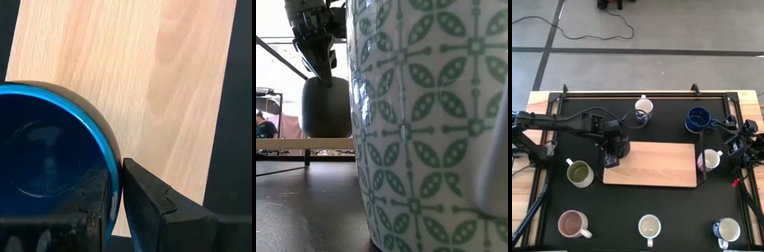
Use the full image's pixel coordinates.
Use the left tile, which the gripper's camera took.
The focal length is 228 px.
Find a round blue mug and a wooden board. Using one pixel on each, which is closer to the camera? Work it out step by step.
Round blue mug: at (8, 171), depth ≈ 14.3 cm
Wooden board: at (149, 83), depth ≈ 19.6 cm
Compare the depths: 14.3 < 19.6
Answer: round blue mug
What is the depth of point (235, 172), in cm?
26.2
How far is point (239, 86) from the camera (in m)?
0.262
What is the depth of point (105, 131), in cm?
9.6
